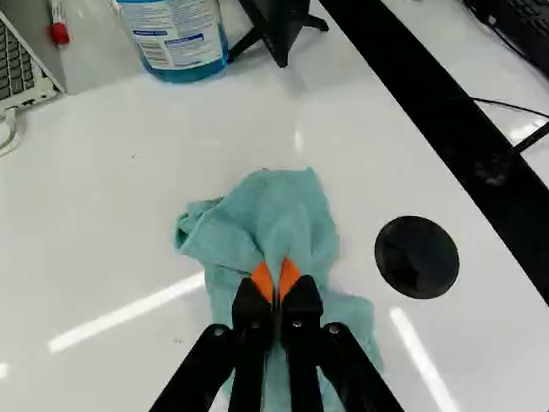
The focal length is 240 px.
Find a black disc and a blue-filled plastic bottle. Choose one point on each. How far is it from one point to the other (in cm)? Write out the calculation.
Black disc: pixel (416, 257), depth ≈ 25.4 cm
Blue-filled plastic bottle: pixel (173, 30), depth ≈ 25.5 cm
Offset across the image ≈ 35.7 cm
Depth offset = 25.5 − 25.4 = 0.1 cm
Total distance = √(offset across the image² + depth offset²) = √(35.7² + 0.1²) = 35.7 cm
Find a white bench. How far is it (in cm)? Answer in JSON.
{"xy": [89, 219], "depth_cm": 26.5}
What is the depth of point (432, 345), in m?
0.231
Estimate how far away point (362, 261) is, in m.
0.254
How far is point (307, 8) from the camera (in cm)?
26.7
